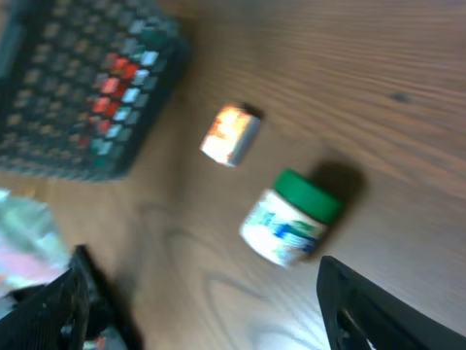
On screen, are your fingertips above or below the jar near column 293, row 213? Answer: The fingertips appear below the jar near column 293, row 213 in the image.
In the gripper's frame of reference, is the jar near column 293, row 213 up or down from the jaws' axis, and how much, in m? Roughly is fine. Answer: The gripper should go 0.08 meters down.
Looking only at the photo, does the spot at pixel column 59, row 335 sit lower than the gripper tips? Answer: Yes.
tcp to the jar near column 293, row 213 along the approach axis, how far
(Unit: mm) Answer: Estimated 180 millimeters.
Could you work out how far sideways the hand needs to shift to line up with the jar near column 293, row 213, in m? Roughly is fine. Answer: Around 0.09 meters to the right.
